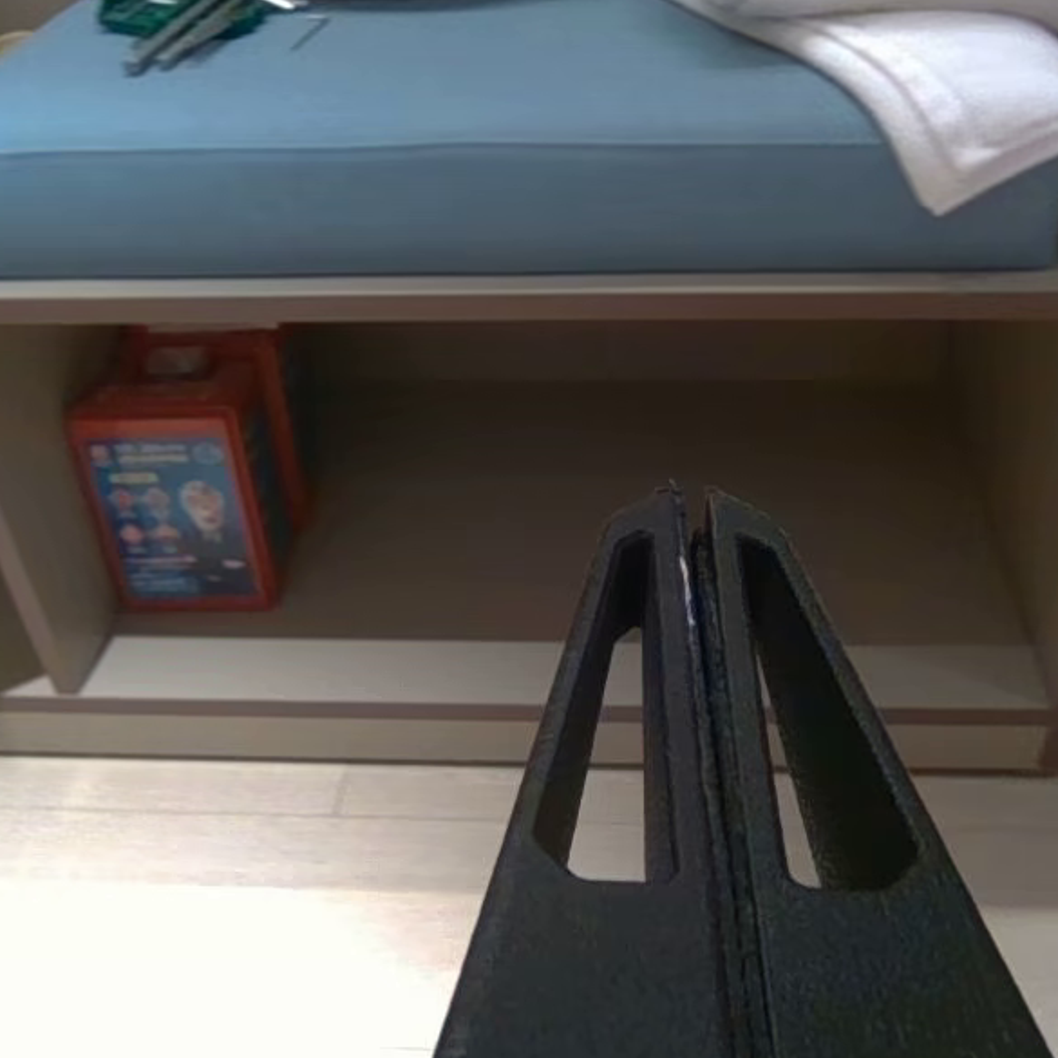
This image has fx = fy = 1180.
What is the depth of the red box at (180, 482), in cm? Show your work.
True span ≈ 19.8 cm
Endpoints: (160, 380), (206, 609)
Apparent span = √((206 - 160)² + (609 - 380)²) = 234 px
Depth = focal length × true span / apparent span = 1180 × 19.8 / 234 = 99.8 cm
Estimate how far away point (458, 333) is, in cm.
125.5
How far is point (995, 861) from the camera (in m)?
0.898
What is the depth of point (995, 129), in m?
0.661
